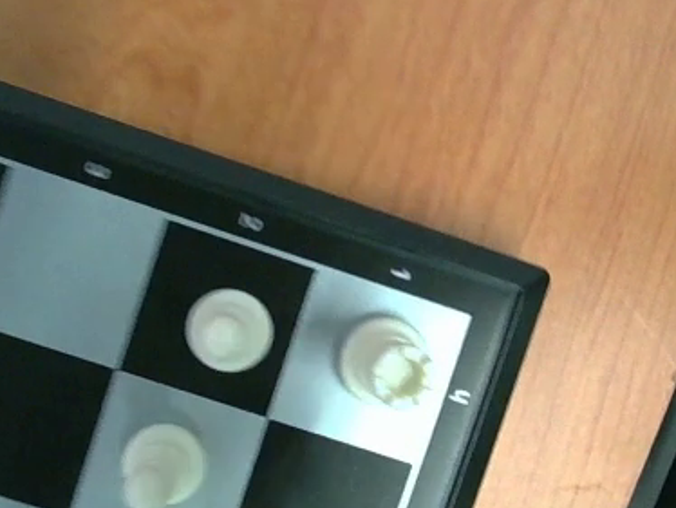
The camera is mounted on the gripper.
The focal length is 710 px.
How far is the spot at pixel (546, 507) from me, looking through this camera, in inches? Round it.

approximately 6 in

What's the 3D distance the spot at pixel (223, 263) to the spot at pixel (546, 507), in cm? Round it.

approximately 9 cm

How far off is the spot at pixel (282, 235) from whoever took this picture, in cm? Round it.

approximately 14 cm

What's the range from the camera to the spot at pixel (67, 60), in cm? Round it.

approximately 16 cm

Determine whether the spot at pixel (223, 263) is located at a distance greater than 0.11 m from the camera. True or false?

true

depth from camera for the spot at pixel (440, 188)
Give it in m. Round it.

approximately 0.16 m

